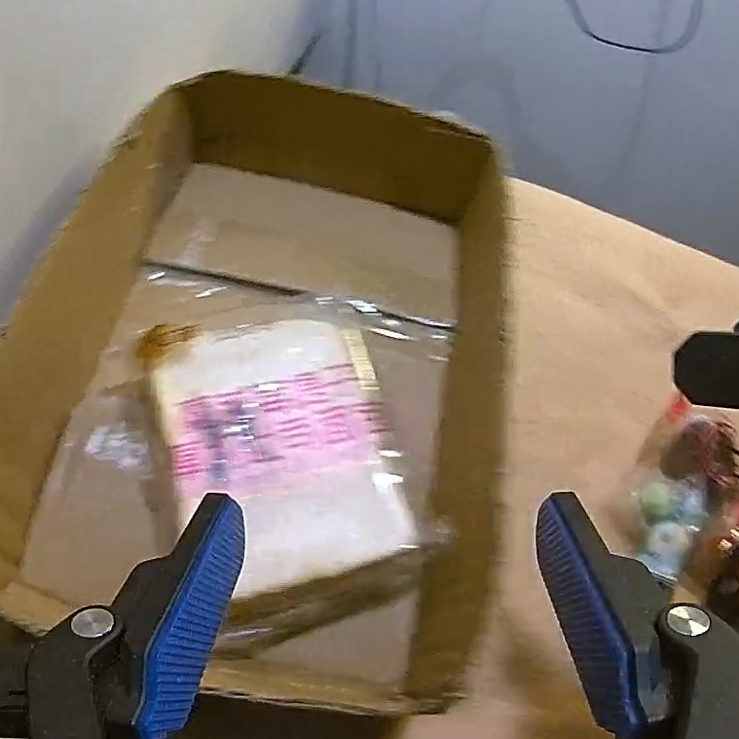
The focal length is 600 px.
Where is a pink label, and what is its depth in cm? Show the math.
Position in the image: (254, 438)
Edges: (172, 457), (373, 410)
Span in the image = sqrt((373 - 172)^2 + (457 - 410)^2) = 206 px
Actual span ≈ 7.2 cm
Depth = focal length * actual span / span in the image = 600 * 7.2 / 206 = 21.0 cm
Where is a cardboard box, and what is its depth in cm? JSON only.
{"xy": [384, 166], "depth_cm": 31.0}
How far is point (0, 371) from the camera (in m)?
0.172
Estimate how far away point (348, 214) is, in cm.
31.6
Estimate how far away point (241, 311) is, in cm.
27.0
